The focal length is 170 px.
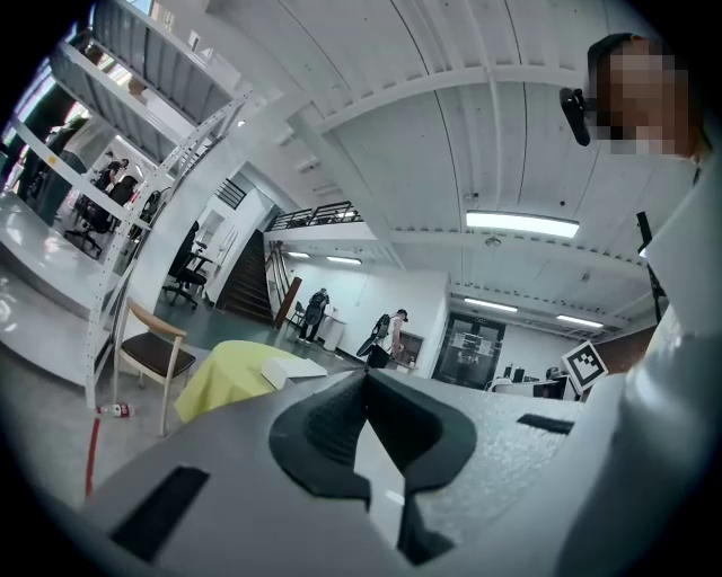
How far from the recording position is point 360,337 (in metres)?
3.89

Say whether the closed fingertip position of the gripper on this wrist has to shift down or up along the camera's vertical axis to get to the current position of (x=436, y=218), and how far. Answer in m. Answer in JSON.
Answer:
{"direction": "up", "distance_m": 1.073}

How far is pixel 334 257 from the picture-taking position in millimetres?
4556

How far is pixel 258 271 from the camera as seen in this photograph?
4.50 meters

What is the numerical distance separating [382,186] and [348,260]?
7.551 feet

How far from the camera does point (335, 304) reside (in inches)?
181.80

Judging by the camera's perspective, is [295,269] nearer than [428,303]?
No

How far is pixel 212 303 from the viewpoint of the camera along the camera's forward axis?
96.69 inches

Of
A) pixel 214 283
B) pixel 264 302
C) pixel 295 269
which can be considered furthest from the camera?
pixel 295 269

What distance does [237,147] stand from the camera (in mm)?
920

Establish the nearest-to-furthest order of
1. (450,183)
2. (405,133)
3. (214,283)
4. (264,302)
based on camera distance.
(405,133) < (450,183) < (214,283) < (264,302)

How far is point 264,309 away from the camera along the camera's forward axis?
360.8 centimetres

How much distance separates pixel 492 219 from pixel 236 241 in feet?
13.72

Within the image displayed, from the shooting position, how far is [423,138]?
133.4 cm

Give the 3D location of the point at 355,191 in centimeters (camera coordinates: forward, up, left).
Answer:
(218.3, 131.6, 9.7)

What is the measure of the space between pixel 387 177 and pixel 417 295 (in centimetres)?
251.6

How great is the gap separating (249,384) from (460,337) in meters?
6.08

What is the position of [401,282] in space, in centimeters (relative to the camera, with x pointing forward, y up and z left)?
(399.7, 7.9, -91.0)

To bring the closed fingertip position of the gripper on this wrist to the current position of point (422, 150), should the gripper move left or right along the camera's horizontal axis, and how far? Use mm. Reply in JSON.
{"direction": "right", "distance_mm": 625}

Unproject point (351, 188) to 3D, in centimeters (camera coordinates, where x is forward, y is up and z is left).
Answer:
(212.6, 131.9, 15.6)

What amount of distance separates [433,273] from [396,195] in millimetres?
2113

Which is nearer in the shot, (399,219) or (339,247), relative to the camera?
(399,219)

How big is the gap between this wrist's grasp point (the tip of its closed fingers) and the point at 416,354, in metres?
3.38

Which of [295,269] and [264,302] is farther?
[295,269]

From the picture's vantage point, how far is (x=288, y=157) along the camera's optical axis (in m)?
6.24

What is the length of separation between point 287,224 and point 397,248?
454.8cm

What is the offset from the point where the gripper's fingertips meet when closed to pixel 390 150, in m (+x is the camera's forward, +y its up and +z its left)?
(1.508, 1.589, -0.309)
